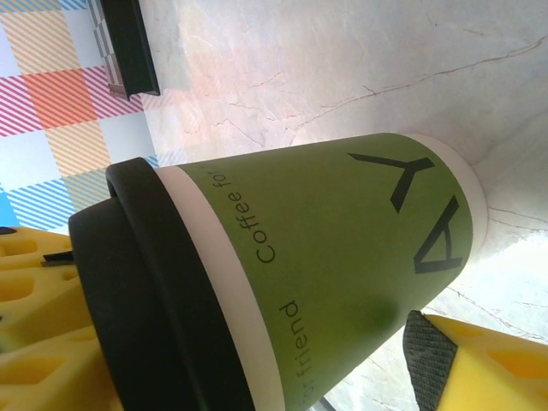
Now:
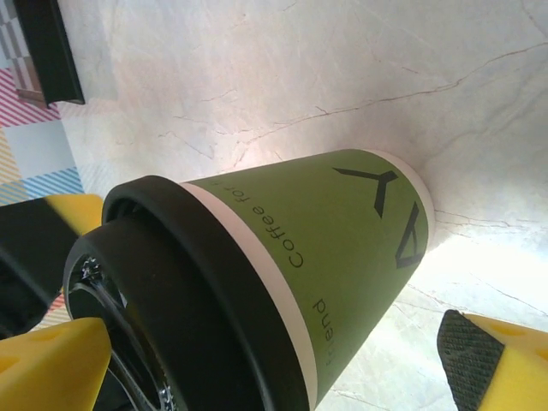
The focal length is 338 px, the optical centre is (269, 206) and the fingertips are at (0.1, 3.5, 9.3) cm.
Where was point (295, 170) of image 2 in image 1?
[300, 155]
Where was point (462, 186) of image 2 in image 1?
[540, 179]
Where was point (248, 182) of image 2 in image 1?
[238, 167]
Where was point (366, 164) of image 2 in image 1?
[395, 150]
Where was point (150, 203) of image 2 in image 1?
[117, 184]
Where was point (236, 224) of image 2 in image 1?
[198, 210]
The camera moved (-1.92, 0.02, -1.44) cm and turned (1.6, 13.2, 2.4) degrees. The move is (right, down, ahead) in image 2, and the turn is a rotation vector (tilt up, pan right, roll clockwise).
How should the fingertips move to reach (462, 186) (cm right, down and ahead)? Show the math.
Same point in image 1: (540, 179)
Lens distortion: small
Without the rotation = (540, 179) rotated by (-1.6, -13.2, -2.4) degrees = (429, 183)
Shift in x = 429 - 462 = -33 px
Pixels from centre = 429 - 269 = 160 px
Depth = (focal length · move right - pixels from centre · move ahead) / shift = (338 · (-1.92) - 160 · (-1.44)) / (-33) = (-648.96 - (-230.4)) / (-33) = -418.56 / (-33) = 12.7 cm
Right of the camera = (x - centre x) · depth / focal length = (462 - 269) · 12.7 / 338 = 7.3 cm
Down from the camera = (y - centre y) · depth / focal length = (186 - 206) · 12.7 / 338 = -0.8 cm
From the fingertips = (right, down, depth) - fingertips = (7.3, -0.8, 12.7) - (0.1, 3.5, 9.3) = (7.2, -4.3, 3.4) cm
Would the fingertips close on that exact spot? no
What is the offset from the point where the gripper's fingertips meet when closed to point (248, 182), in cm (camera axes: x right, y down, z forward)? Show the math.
Same point in image 1: (238, 167)
Lens distortion: small
Without the rotation = (238, 167) rotated by (-1.6, -13.2, -2.4) degrees = (155, 178)
Shift in x = 155 - 248 = -93 px
Pixels from centre = 155 - 269 = -114 px
Depth = (focal length · move right - pixels from centre · move ahead) / shift = (338 · (-1.92) - (-114) · (-1.44)) / (-93) = (-648.96 - 164.16) / (-93) = -813.12 / (-93) = 8.7 cm
Right of the camera = (x - centre x) · depth / focal length = (248 - 269) · 8.7 / 338 = -0.5 cm
Down from the camera = (y - centre y) · depth / focal length = (182 - 206) · 8.7 / 338 = -0.6 cm
From the fingertips = (right, down, depth) - fingertips = (-0.5, -0.6, 8.7) - (0.1, 3.5, 9.3) = (-0.6, -4.1, -0.6) cm
Would the fingertips close on that exact spot? no
